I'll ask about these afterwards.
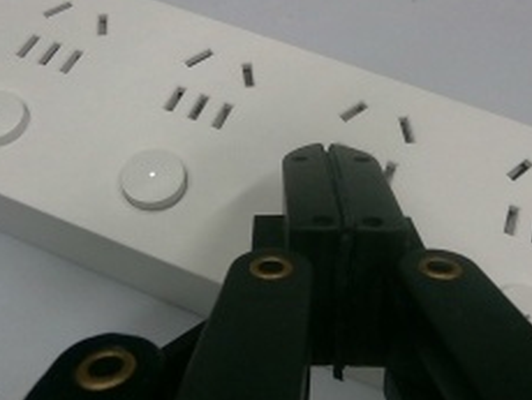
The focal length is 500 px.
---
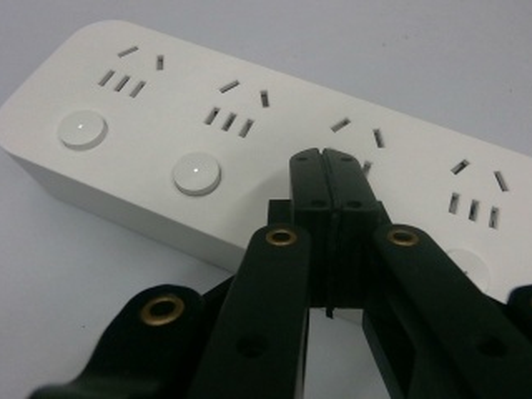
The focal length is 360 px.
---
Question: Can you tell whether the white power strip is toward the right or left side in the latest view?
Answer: Left

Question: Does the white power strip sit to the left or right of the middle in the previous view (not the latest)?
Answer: Left

